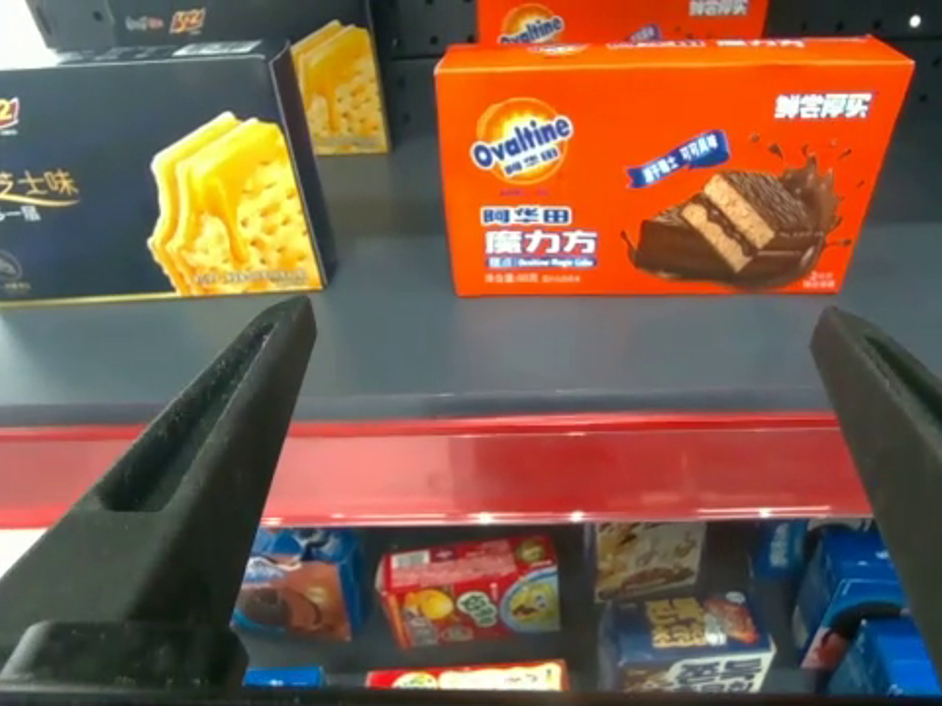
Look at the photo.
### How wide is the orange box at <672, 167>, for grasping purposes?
It's about 4.0 in across.

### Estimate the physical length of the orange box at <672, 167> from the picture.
Probably 6.8 in.

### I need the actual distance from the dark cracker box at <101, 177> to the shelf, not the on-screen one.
It comes to 6.8 in.

